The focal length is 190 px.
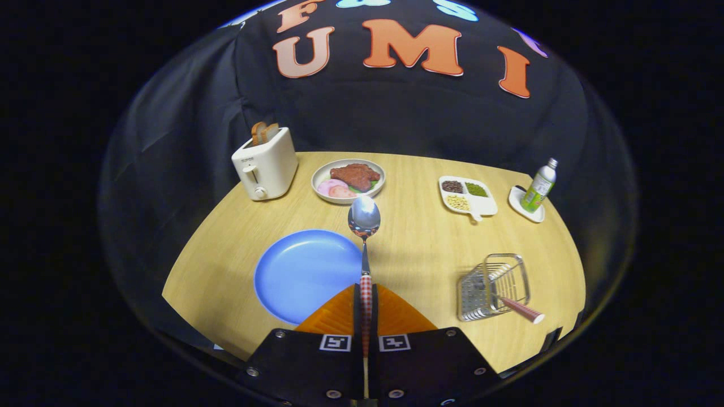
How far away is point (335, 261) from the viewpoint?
31.7 cm

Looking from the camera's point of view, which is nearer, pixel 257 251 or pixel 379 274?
pixel 379 274

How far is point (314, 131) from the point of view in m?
0.734

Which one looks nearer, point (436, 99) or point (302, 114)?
point (436, 99)

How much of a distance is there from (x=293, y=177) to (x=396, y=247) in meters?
0.420

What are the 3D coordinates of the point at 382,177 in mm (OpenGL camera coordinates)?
(44, 107, -504)

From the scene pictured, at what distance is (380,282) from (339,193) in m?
0.273

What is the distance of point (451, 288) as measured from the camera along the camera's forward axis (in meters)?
0.267

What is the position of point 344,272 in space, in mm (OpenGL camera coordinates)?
(-37, -120, -299)

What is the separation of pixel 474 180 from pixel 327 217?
0.444 m

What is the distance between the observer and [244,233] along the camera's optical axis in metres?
0.377

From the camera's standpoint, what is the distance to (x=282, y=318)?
8.51 inches

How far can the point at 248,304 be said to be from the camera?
0.243m

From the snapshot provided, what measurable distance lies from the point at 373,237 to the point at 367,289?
240mm

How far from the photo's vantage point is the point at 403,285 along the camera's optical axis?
28.3 centimetres

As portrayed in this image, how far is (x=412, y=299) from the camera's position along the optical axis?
0.261 metres

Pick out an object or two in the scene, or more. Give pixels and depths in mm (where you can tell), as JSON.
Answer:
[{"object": "wire cutlery holder", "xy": [494, 285]}, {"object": "divided snack tray", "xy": [466, 195], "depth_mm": 438}, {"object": "white toaster", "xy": [266, 163], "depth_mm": 389}, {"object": "checked handle", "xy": [524, 310]}, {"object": "bottle", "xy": [540, 186]}, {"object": "round wooden table", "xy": [418, 249], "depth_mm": 339}]

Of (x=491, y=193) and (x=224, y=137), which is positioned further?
(x=224, y=137)
